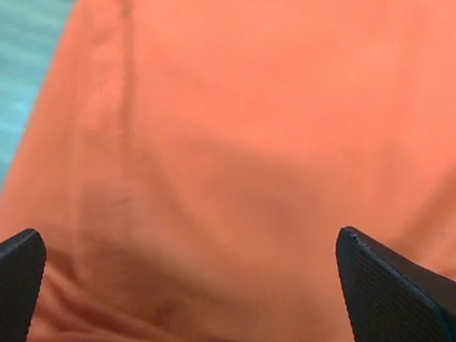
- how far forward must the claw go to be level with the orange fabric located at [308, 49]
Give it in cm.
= 7.4
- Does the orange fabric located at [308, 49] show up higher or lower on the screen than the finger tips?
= higher
